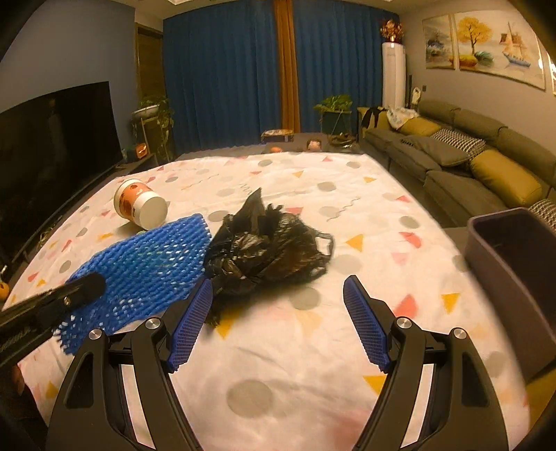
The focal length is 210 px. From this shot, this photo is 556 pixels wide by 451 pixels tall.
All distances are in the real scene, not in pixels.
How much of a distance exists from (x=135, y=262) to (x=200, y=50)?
3.396m

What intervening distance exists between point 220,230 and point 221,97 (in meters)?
3.141

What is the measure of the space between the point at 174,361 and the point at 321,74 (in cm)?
328.2

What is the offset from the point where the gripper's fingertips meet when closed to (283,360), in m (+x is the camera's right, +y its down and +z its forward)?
(0.004, 0.063, 0.008)

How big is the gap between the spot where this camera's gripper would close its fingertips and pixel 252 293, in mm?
71

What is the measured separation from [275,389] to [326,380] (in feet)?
0.120

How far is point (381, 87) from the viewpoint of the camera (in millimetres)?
2456

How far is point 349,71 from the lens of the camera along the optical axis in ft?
7.733

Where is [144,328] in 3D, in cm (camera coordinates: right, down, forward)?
(-5.2, 4.0, 6.5)

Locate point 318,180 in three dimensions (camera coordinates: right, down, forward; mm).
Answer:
(74, -83, 377)

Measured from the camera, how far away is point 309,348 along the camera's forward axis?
0.470 feet

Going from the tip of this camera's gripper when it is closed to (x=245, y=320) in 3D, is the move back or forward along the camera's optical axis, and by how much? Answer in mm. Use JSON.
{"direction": "forward", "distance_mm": 39}

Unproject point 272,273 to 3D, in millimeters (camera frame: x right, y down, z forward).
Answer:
(-3, 39, 177)

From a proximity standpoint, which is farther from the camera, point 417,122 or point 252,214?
point 417,122

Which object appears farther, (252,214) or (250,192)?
(250,192)

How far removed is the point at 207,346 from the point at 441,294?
227 mm

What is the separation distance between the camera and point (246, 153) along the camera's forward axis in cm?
263.8

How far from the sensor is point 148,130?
70.66 inches

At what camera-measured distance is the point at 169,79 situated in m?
2.351

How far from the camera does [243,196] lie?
344 millimetres

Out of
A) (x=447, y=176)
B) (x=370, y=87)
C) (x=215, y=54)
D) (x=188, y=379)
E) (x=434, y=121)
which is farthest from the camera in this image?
(x=370, y=87)

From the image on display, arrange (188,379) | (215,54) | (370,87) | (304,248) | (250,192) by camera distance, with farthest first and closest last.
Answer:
(370,87) → (215,54) → (250,192) → (304,248) → (188,379)

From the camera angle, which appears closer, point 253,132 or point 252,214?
point 252,214

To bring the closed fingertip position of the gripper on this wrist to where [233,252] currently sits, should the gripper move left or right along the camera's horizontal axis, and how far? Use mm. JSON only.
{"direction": "left", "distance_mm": 36}

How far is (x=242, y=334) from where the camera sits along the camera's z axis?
15.7cm

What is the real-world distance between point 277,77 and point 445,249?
10.118 ft

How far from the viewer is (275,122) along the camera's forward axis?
2.833 meters
